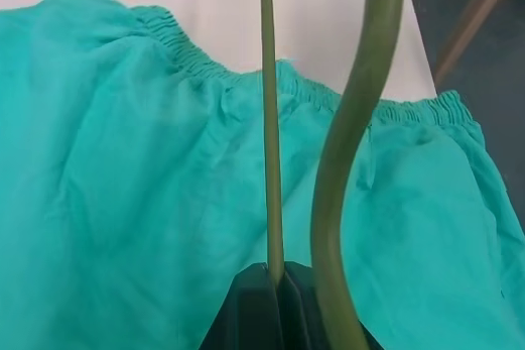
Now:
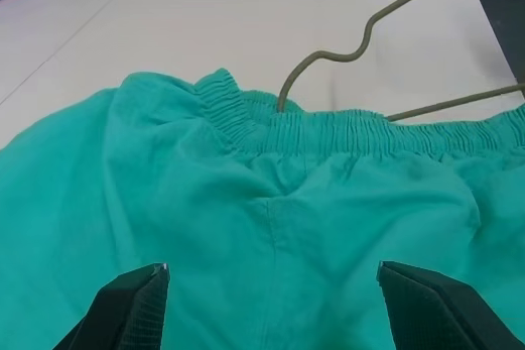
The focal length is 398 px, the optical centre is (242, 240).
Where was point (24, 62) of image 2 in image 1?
out of view
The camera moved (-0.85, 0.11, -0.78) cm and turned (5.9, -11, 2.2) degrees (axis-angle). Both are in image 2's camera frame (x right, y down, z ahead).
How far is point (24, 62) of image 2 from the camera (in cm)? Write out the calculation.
Same point in image 1: out of view, so can't triangulate
Depth ≈ 34.7 cm
